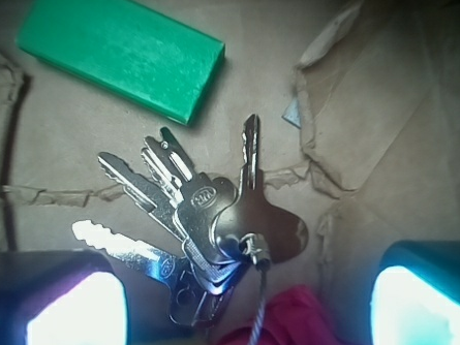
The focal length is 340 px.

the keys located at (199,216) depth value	114 mm
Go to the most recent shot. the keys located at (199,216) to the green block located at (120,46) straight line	60 mm
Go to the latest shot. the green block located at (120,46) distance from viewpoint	104 mm
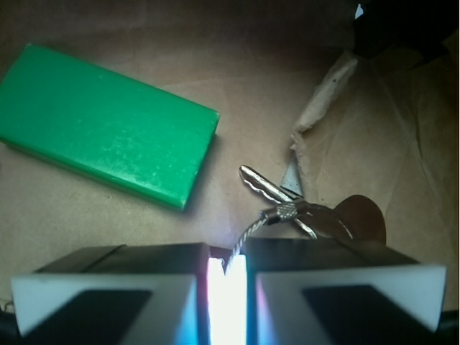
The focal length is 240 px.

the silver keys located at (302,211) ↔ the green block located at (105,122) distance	65 mm
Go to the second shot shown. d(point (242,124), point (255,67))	25 mm
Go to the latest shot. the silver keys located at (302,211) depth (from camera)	77 mm
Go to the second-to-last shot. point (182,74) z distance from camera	105 mm
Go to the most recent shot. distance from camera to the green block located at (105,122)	61 mm
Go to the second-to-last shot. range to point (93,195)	114 mm
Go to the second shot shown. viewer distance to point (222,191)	76 mm
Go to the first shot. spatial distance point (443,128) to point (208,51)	88 mm
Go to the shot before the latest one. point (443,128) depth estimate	118 mm
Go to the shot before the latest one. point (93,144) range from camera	116 mm
